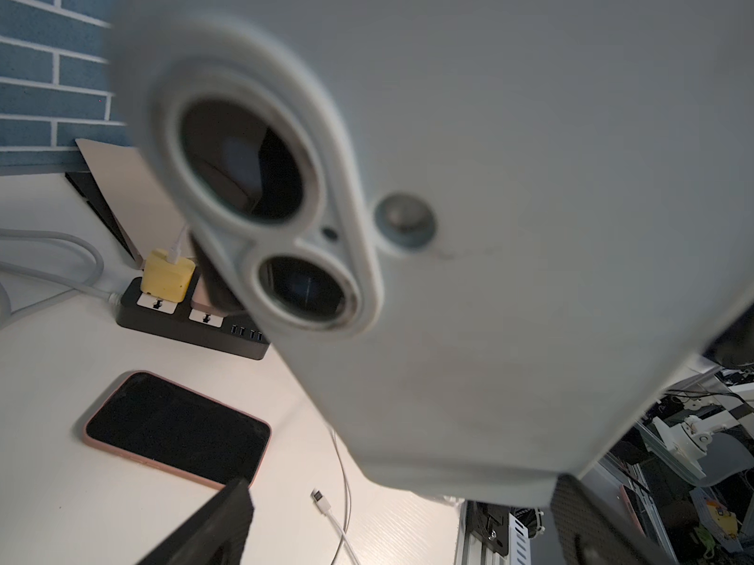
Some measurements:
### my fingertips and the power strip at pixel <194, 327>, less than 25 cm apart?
no

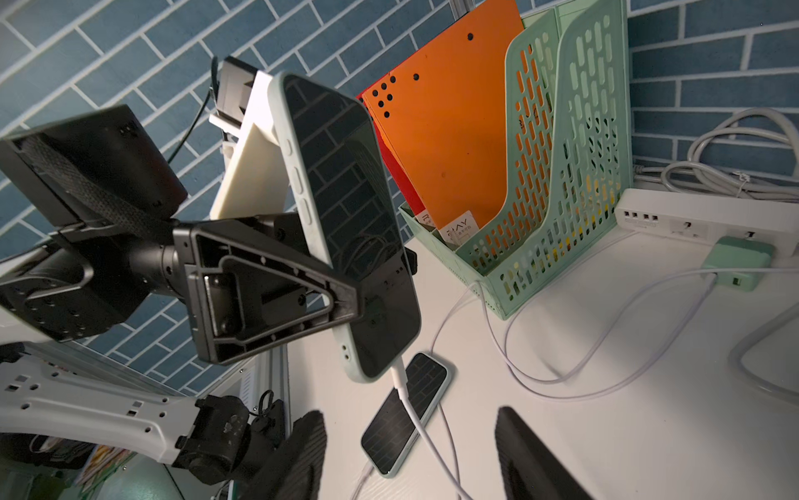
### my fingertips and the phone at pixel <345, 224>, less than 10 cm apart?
yes

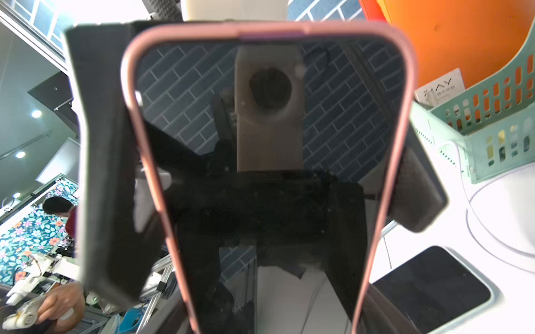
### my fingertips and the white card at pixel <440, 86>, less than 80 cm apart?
yes

